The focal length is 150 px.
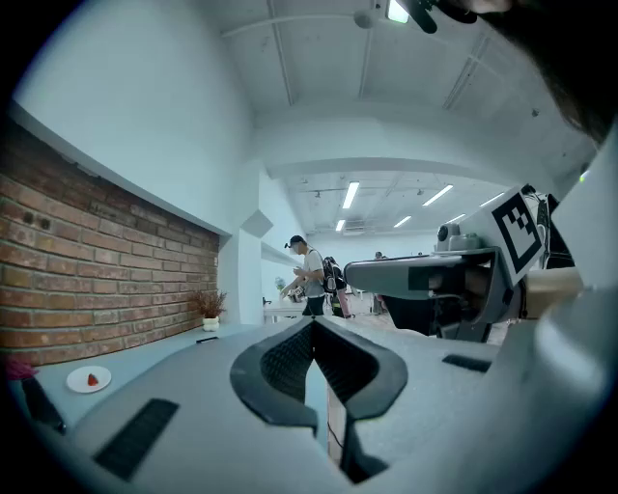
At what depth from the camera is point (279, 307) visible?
1.511m

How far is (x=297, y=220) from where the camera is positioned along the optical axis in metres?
4.289

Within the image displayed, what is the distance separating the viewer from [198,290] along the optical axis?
32.20 inches

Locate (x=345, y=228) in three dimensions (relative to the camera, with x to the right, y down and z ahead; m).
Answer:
(1.129, -0.563, 4.646)

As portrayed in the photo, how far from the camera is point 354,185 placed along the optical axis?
112.33 inches

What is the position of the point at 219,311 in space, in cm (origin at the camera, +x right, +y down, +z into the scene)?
(-57.7, 42.0, 79.8)

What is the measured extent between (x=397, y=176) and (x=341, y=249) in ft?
8.710

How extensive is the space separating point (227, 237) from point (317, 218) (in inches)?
154.55

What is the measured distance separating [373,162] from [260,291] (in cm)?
173.2

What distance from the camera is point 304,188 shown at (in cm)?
323.8

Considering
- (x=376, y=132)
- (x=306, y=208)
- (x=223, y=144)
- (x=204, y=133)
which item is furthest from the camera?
(x=306, y=208)

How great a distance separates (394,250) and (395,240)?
1.114 ft

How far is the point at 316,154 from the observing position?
1.297m

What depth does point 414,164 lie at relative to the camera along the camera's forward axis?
4.224 feet

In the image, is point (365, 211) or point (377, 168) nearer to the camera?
point (377, 168)

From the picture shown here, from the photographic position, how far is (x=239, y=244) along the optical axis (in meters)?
1.101

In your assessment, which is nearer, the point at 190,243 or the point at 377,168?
the point at 190,243

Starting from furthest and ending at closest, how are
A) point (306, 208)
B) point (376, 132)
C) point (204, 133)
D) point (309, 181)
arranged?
1. point (306, 208)
2. point (309, 181)
3. point (376, 132)
4. point (204, 133)

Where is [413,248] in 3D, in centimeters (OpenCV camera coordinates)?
(358.3, 10.4, 446.0)

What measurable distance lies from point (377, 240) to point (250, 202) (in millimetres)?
4395

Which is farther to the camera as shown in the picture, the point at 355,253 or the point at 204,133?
the point at 355,253

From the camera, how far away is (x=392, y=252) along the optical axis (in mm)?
4500

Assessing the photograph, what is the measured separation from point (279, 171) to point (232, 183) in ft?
1.723
